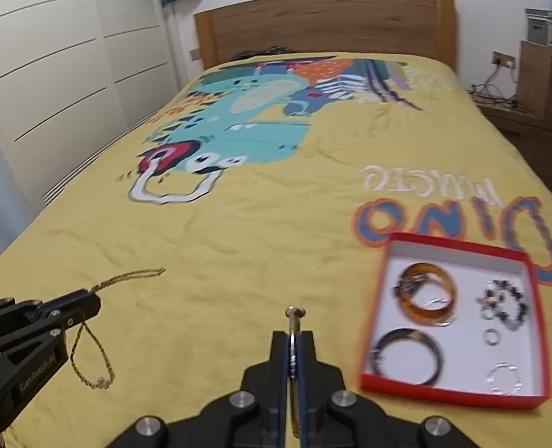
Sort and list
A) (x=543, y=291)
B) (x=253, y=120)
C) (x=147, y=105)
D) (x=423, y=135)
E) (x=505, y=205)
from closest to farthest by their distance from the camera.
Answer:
(x=543, y=291) < (x=505, y=205) < (x=423, y=135) < (x=253, y=120) < (x=147, y=105)

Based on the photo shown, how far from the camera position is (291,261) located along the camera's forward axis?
0.40 m

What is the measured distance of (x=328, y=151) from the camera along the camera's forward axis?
66.4 cm

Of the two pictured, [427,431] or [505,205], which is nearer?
[427,431]

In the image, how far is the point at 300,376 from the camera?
0.09 m

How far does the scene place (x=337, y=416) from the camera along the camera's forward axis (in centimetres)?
6.7

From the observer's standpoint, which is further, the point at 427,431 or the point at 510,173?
the point at 510,173

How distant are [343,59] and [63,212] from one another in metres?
1.31

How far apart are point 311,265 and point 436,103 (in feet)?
3.06

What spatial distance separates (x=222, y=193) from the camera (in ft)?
1.87

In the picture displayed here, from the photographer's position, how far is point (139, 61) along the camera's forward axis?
154.3 centimetres

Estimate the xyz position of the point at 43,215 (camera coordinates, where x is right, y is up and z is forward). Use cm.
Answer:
(-73.4, 5.4, 74.7)

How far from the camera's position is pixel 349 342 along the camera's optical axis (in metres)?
0.29

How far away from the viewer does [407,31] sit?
1336mm

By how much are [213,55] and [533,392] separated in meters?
2.13

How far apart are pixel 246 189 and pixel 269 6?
1545 mm

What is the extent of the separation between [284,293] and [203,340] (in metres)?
0.11

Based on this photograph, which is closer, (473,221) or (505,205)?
(473,221)

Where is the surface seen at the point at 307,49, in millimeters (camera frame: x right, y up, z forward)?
(168, 1052, 1583)

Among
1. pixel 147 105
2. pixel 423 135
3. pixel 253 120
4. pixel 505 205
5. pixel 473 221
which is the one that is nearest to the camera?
pixel 473 221

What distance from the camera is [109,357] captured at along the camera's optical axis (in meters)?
0.32

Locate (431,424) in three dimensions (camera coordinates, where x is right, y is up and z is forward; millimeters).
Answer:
(40, -50, 57)

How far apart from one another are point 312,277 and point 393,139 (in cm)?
49.2
